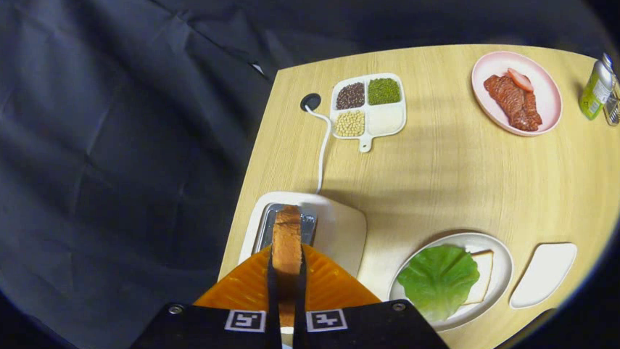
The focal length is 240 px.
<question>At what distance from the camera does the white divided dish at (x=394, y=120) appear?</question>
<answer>I'd say 16.3 inches.</answer>
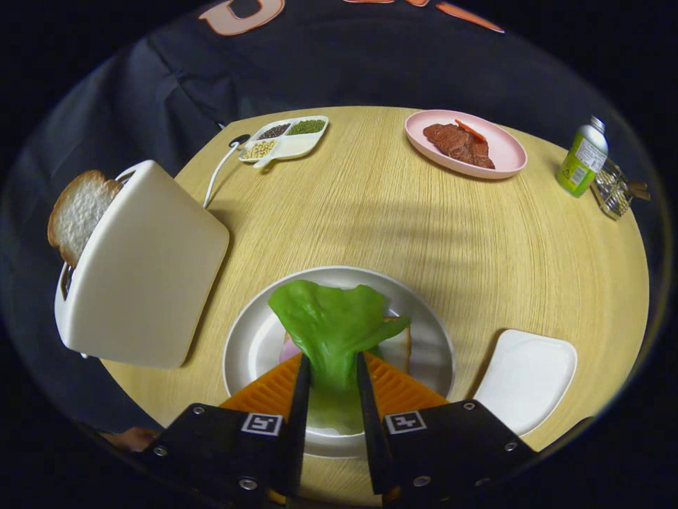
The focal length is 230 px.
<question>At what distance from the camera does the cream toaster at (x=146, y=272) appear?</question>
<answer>I'd say 6.0 inches.</answer>
